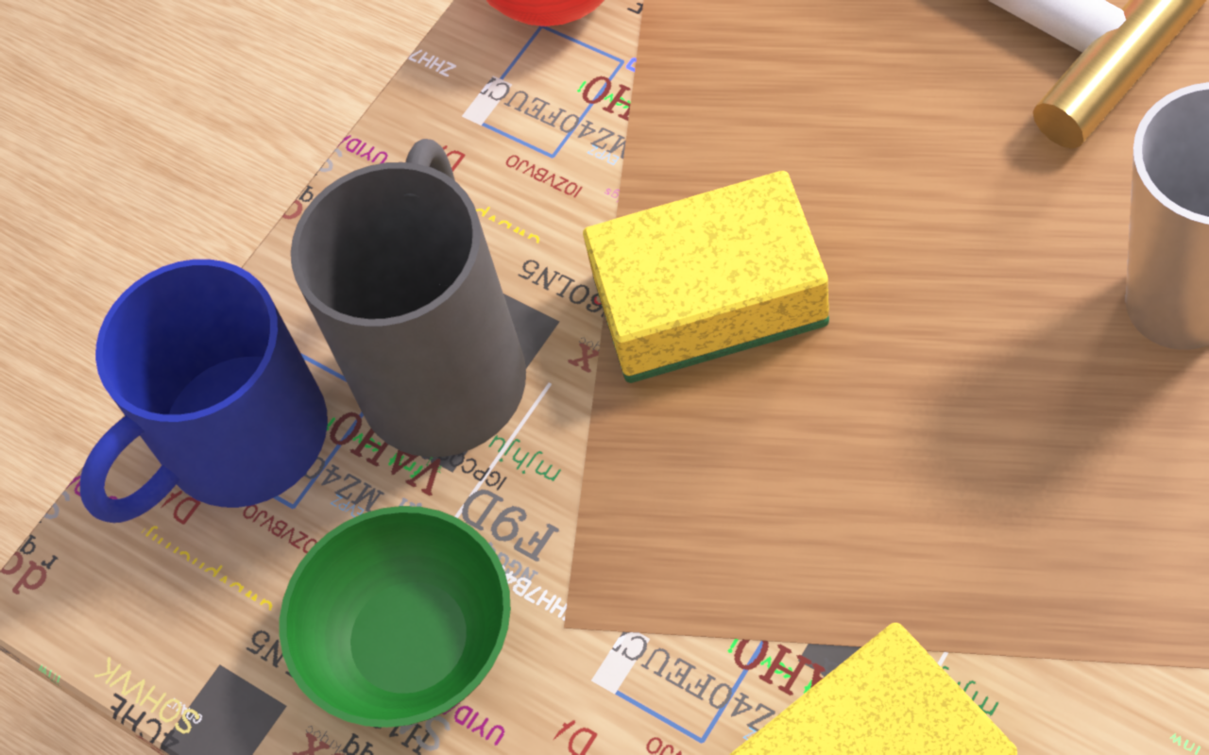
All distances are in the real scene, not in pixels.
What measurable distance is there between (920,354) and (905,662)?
0.151 m

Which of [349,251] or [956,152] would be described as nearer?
[349,251]

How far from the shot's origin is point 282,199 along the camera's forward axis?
1.829 metres

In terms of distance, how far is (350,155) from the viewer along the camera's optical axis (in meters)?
0.915

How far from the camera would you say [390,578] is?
2.632 feet

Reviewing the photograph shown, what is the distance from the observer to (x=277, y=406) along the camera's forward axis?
78.9 cm

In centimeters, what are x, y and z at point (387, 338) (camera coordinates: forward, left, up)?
(74.1, 8.3, 1.5)

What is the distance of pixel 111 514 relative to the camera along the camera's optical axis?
0.794 meters

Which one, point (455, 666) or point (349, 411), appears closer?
point (455, 666)

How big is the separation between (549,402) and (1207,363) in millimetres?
280

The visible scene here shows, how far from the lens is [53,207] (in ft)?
6.094

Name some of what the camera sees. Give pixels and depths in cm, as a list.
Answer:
- sponge (707, 276): 81.3 cm

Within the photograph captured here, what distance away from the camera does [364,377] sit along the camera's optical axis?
2.550 ft

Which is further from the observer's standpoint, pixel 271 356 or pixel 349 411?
pixel 349 411

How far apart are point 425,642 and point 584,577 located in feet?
0.231

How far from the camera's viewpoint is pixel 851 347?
83.4 centimetres

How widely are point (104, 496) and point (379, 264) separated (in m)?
0.149

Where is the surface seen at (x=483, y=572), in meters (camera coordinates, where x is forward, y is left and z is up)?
(0.784, 0.049, -0.079)
